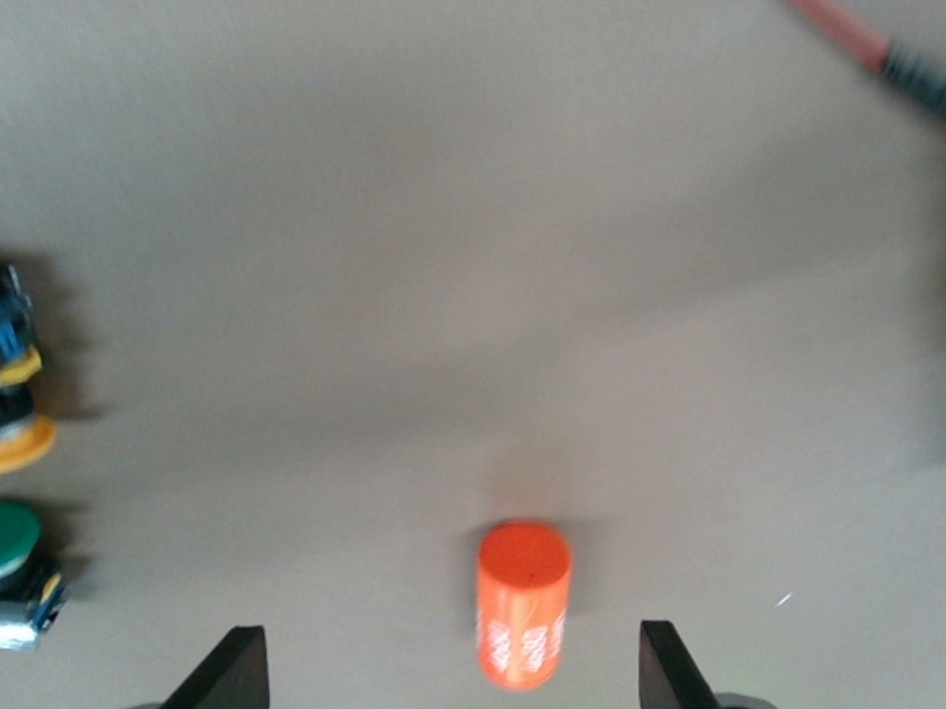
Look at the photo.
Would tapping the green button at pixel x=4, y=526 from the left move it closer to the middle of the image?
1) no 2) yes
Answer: 2) yes
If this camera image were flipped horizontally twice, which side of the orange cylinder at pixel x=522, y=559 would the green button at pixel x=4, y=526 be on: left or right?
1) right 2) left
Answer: 2) left
